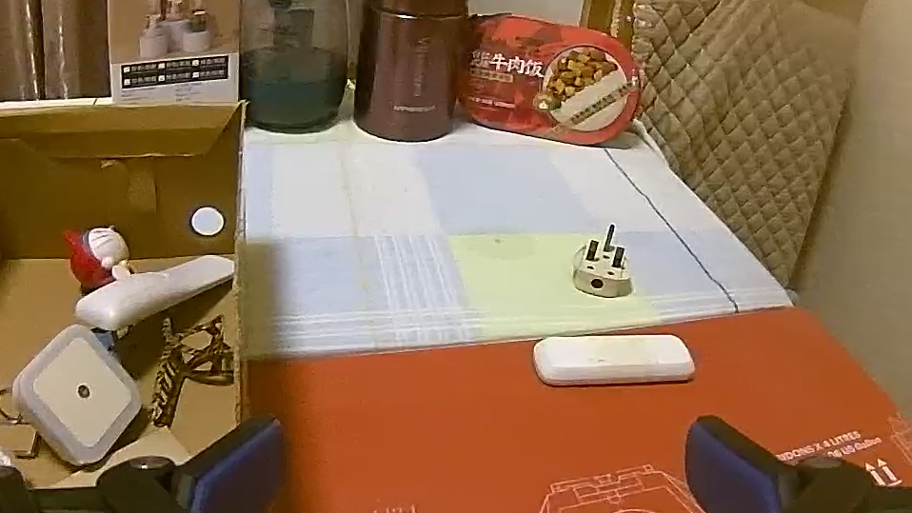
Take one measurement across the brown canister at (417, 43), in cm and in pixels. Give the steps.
True size ≈ 11.3 cm
Opposite edges: (361, 37), (467, 49)
Apparent size = sqrt((467 - 361)^2 + (49 - 37)^2) = 107 px
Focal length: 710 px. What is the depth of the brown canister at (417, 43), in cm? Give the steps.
Distance from the camera = focal length * true size / apparent size = 710 * 11.3 / 107 = 75.0 cm
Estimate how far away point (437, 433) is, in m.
0.424
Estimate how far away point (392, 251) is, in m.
0.580
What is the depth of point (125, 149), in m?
0.459
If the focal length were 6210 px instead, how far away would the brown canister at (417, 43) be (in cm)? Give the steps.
Distance from the camera = focal length * true size / apparent size = 6210 * 11.3 / 107 = 655.8 cm
